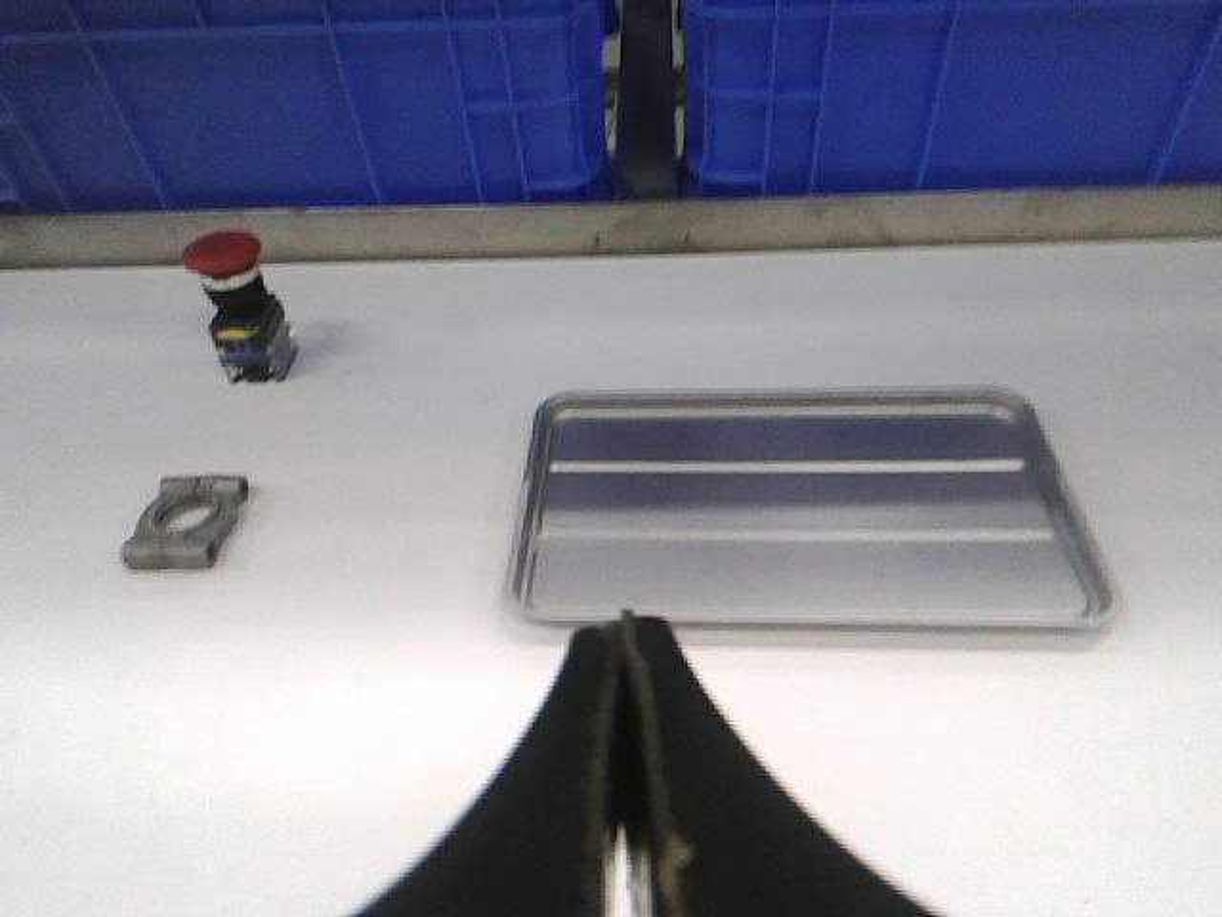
> Length of the silver tray at pixel (860, 507) (millimetres)?
230
> distance from camera to the silver tray at pixel (860, 507) (millimetres)?
399
